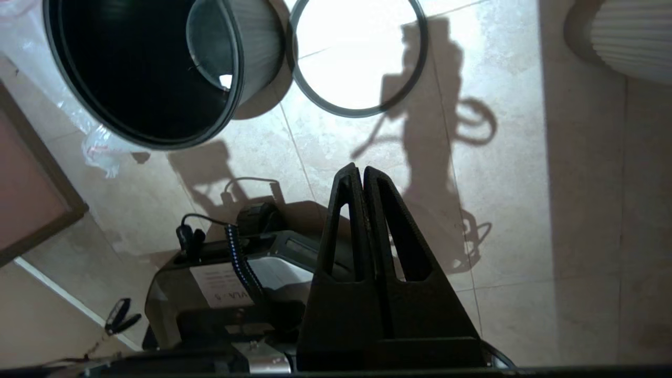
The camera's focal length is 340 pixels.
1. Of the white label seen at [231, 297] and pixel [279, 221], is the latter farther from the camera?
[a] Yes
[b] No
a
2. Would you say pixel [308, 33] or pixel [148, 279] is farther from the camera?
[a] pixel [308, 33]
[b] pixel [148, 279]
b
3. How big is the depth gap between pixel [70, 332] and pixel [123, 129]?
[a] 25.0 in
[b] 232.9 in
[c] 110.7 in
[d] 52.7 in
a
4. Give me the range from the camera to pixel [532, 286].
[a] 14.7 in
[b] 30.7 in
b
5. Depth to pixel [50, 161], please.
[a] 66.8 in
[b] 7.2 in
[c] 31.8 in
[d] 15.1 in
c
